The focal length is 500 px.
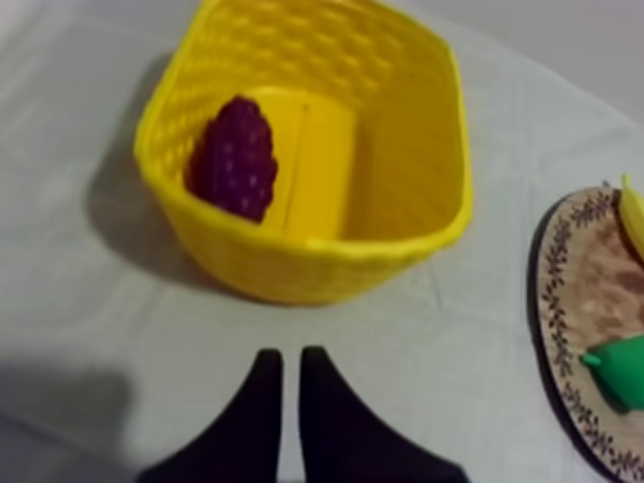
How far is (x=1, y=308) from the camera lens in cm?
29.3

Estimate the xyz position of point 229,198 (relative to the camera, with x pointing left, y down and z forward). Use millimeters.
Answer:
(57, -27, 302)

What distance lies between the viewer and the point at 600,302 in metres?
0.41

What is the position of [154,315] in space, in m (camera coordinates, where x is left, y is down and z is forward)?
(0.112, 0.050, 0.319)

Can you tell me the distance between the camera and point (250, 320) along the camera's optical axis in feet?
1.09

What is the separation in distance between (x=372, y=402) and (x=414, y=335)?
6.0 centimetres

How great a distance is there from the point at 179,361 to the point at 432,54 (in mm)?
287

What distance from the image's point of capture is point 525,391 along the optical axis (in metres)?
0.35

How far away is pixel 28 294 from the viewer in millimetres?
303

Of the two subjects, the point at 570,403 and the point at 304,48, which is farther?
the point at 304,48

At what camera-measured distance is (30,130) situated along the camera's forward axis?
364mm

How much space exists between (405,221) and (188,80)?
0.18 meters

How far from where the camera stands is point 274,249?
0.24m

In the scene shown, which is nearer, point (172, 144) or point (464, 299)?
point (172, 144)

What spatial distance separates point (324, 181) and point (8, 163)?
0.862 ft

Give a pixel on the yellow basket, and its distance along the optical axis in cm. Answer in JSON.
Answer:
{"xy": [311, 244], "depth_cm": 24.3}

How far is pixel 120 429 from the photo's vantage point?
0.907 ft

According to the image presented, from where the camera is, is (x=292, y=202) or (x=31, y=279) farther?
(x=292, y=202)
